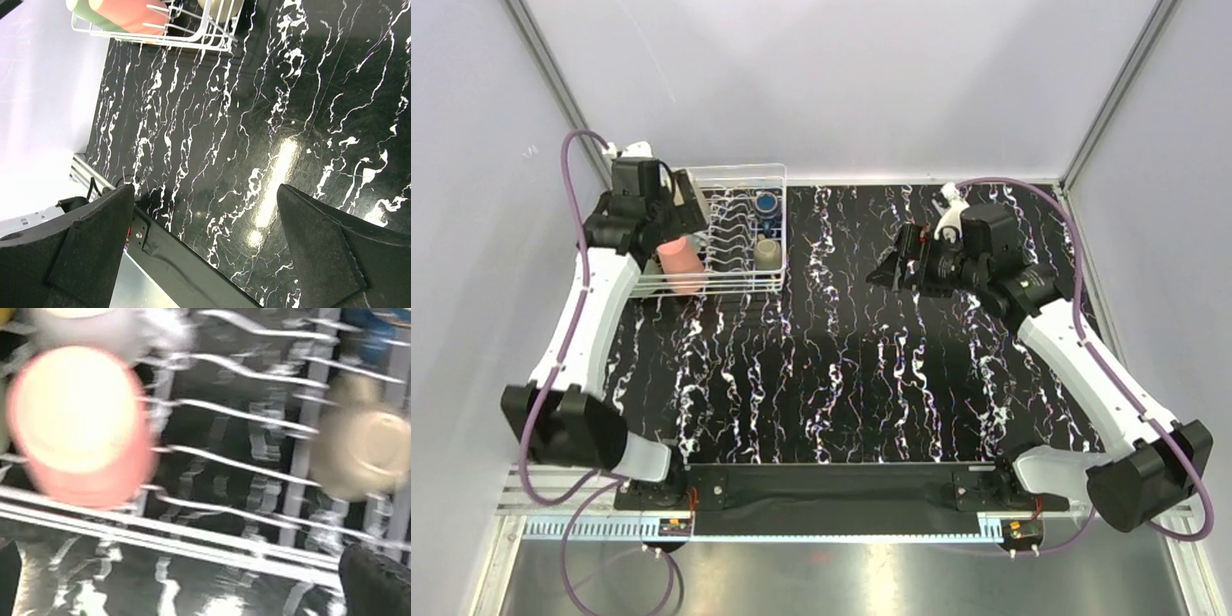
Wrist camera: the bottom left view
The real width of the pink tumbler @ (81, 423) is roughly 0.06 metres.
